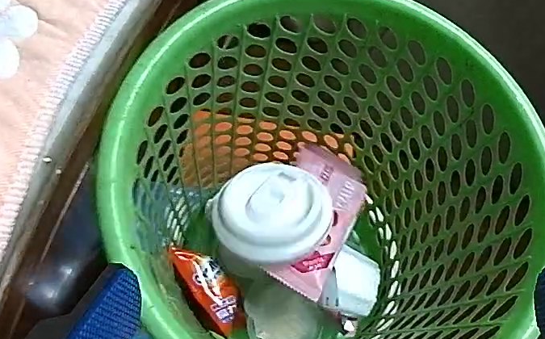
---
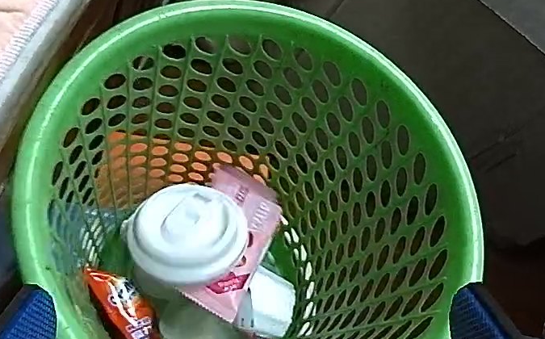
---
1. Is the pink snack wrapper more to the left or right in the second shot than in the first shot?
Left
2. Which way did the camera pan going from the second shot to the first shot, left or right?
Left
